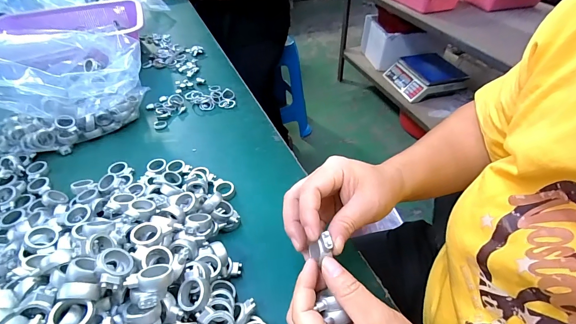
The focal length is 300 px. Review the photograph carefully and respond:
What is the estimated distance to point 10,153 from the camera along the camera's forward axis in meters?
0.42

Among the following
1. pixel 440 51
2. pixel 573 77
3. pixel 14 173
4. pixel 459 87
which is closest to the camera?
pixel 573 77

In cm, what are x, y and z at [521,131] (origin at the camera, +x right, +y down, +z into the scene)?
(16.4, -2.1, 21.2)

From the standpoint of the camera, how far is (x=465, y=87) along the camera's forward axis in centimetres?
134.7

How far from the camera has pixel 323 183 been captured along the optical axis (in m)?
0.25

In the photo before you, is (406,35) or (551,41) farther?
(406,35)

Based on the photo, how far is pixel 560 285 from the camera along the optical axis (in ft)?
0.49

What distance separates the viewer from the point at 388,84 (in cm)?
148.9

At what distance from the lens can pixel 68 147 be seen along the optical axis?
0.45 meters

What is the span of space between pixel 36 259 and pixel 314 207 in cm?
25.2

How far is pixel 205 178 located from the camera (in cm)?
38.9

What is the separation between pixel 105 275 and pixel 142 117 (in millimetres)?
351

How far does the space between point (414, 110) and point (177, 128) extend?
1.17 metres

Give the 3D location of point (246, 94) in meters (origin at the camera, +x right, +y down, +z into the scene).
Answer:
(-0.076, -0.124, 0.556)

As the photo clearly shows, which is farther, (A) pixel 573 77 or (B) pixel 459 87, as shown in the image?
(B) pixel 459 87

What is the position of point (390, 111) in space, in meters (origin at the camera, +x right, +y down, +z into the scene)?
(0.530, -0.264, 1.565)

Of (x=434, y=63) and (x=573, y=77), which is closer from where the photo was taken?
(x=573, y=77)

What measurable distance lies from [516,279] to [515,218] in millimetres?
43

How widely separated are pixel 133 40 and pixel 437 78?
49.11 inches

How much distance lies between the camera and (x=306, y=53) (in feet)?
6.54

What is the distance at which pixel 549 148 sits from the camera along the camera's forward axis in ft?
0.56

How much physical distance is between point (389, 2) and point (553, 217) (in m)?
1.32

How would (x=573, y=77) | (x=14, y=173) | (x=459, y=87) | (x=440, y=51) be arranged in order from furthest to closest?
(x=440, y=51) > (x=459, y=87) > (x=14, y=173) > (x=573, y=77)
